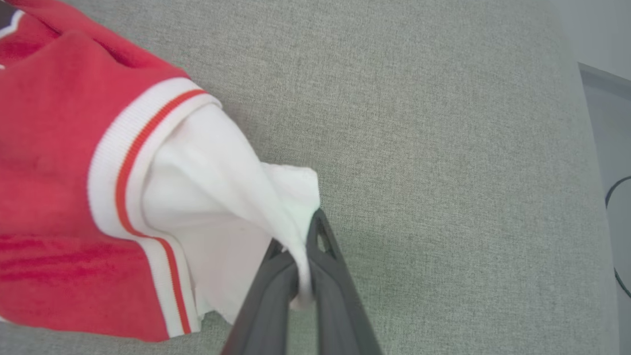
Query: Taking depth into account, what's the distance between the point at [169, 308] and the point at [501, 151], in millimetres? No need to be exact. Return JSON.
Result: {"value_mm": 234}
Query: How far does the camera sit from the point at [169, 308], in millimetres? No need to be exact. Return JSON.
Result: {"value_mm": 131}
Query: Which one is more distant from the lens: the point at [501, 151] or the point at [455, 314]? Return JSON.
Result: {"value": "point at [501, 151]"}
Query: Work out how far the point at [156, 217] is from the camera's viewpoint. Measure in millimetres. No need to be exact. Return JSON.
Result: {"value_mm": 100}
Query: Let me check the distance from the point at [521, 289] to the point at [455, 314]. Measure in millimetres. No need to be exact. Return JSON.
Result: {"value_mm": 52}
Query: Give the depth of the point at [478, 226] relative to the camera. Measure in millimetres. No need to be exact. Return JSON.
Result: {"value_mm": 184}
